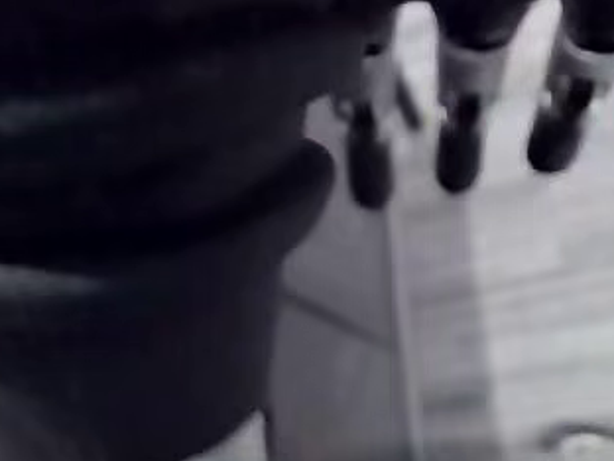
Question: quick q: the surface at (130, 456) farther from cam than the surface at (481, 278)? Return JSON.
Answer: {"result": false}

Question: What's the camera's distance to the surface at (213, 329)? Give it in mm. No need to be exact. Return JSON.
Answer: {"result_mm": 66}

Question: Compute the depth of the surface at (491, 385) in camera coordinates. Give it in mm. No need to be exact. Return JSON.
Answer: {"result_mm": 596}

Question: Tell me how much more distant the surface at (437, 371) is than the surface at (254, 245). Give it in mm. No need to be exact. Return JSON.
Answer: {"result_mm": 564}

